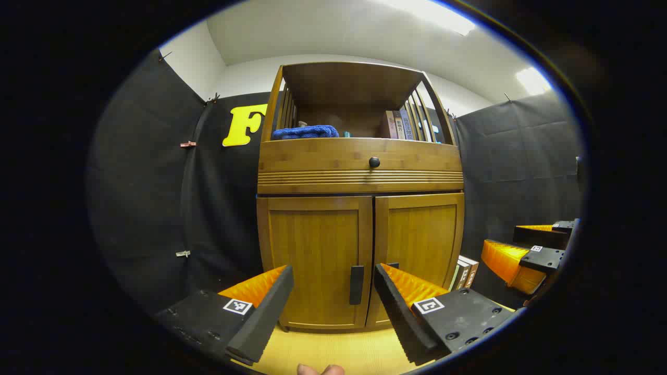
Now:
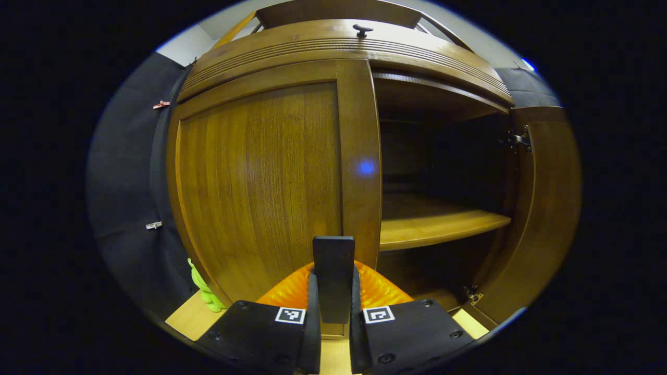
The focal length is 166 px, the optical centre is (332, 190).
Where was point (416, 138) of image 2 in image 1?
hidden
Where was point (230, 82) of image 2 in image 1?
[304, 197]
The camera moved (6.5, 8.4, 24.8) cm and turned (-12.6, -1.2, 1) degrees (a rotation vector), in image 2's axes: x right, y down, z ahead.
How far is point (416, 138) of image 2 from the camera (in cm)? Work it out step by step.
Same point in image 1: hidden, so can't triangulate
Depth ≈ 46.9 cm
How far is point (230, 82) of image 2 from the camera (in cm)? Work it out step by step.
Same point in image 1: (304, 197)
Lens distortion: too large to triangulate
Depth ≈ 13.1 cm
